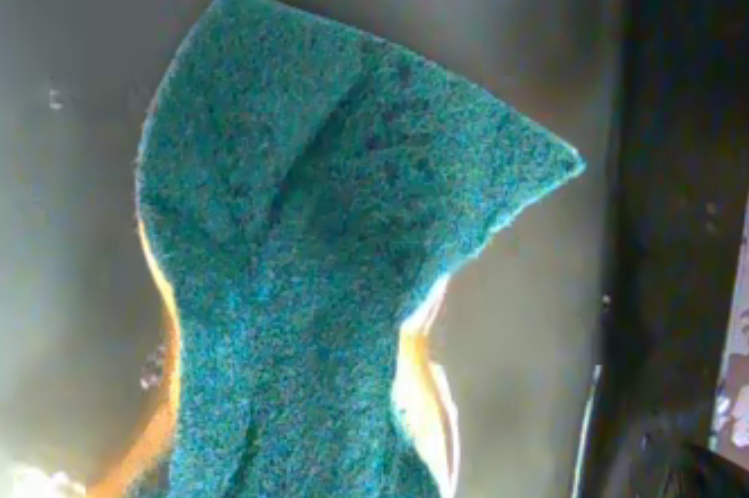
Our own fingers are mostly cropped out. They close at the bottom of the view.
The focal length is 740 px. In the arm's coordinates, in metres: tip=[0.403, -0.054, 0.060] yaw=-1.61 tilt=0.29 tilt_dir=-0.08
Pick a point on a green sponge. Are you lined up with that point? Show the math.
Green sponge: at (303, 321)
Where the gripper would land: (296, 390)
Gap right in the picture ~ 0.001 m
Gap up in the picture ~ 0.013 m
Picture right, in the arm's axes = (cos(yaw), sin(yaw)) = (cos(-1.61), sin(-1.61)) = (-0.039, -0.999)
Picture up, in the arm's axes = (-sin(yaw), cos(yaw)) = (0.999, -0.039)
Move = gap right * picture right + gap up * picture up = 0.001 * (-0.039, -0.999) + 0.013 * (0.999, -0.039) = (0.013, -0.002) m
Goal = tip + move = (0.403, -0.054) + (0.013, -0.002) = (0.416, -0.056) m
Length of the move = sqrt(0.013**2 + (-0.002)**2) = 0.013 m
Lined up (within 0.02 m)? 0.013 < 0.02, so yes
